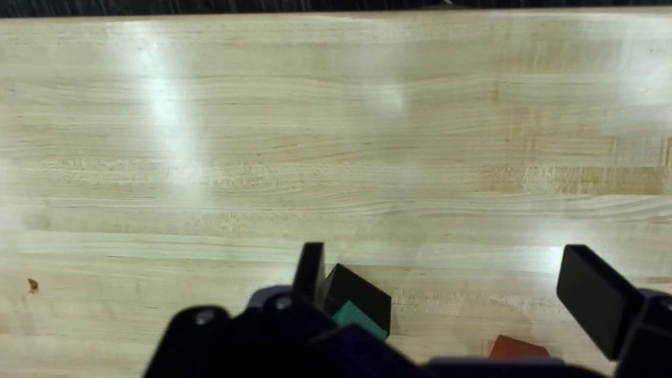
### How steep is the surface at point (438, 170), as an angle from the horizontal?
0°.

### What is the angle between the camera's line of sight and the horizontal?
72°.

